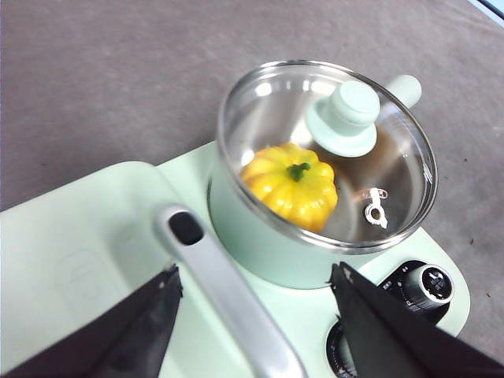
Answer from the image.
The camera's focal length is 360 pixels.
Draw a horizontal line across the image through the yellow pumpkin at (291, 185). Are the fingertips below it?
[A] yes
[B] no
[A]
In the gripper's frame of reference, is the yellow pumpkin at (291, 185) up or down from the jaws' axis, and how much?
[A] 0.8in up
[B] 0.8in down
[B]
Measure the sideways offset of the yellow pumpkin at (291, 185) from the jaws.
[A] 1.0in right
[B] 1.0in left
[A]
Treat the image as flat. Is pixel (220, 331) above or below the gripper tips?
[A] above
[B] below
[B]
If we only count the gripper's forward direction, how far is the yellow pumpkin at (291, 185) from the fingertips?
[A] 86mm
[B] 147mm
[B]
